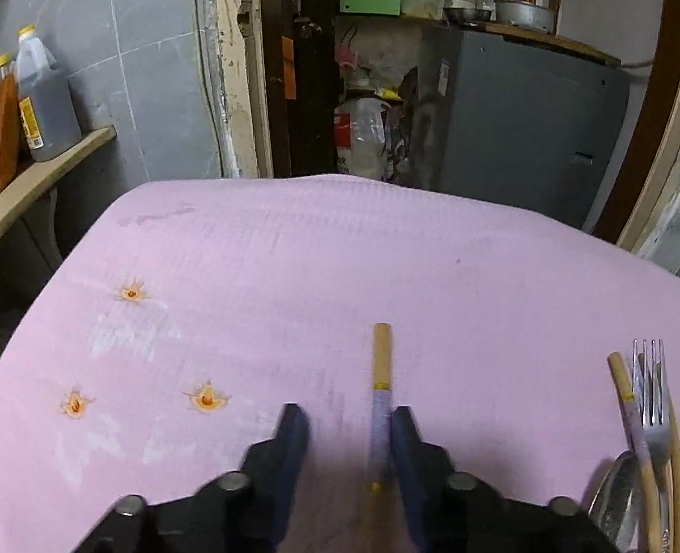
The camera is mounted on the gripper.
From the lens, the surface at 435,285 is about 0.166 metres away.
The picture puts the surface at 203,156 at a depth of 0.499 metres.
Compared with the surface at 475,446, the surface at 331,125 is farther from the lens by 1.126 metres.
With the surface at 166,391 set to zero depth, the surface at 187,109 sits at 0.320 metres.
